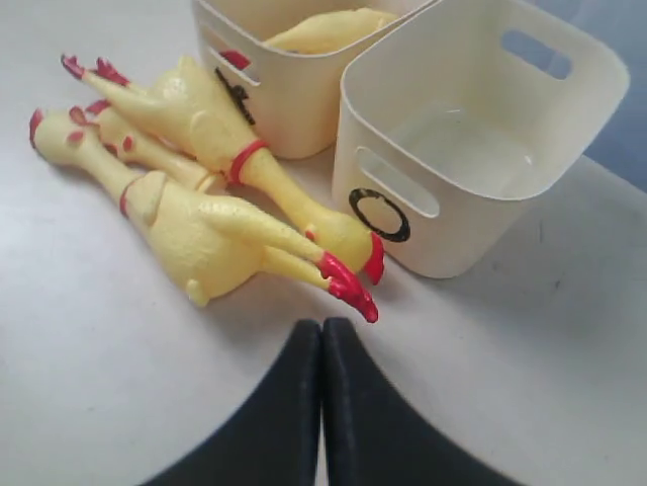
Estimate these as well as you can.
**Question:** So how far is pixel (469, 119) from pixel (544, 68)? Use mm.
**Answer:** 95 millimeters

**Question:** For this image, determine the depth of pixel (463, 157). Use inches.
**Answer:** 21.7 inches

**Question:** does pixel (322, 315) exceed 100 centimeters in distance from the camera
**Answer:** no

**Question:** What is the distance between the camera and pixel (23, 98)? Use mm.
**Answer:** 529 millimeters

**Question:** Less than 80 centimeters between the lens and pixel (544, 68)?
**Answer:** yes

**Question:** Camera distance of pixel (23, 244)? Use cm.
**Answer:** 43.1 centimeters

